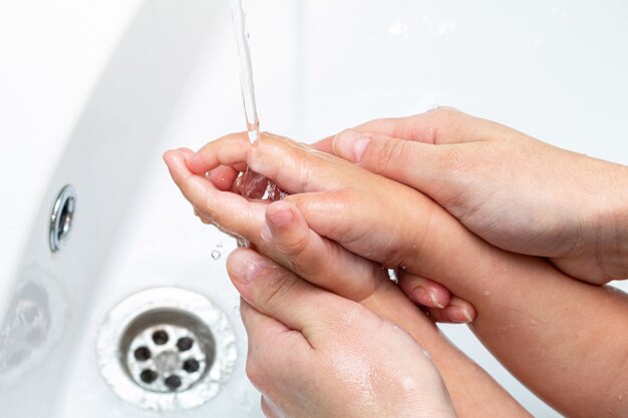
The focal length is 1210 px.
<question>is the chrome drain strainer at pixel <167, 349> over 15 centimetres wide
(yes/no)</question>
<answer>no</answer>
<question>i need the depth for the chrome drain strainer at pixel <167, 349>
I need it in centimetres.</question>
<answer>59.4 centimetres</answer>
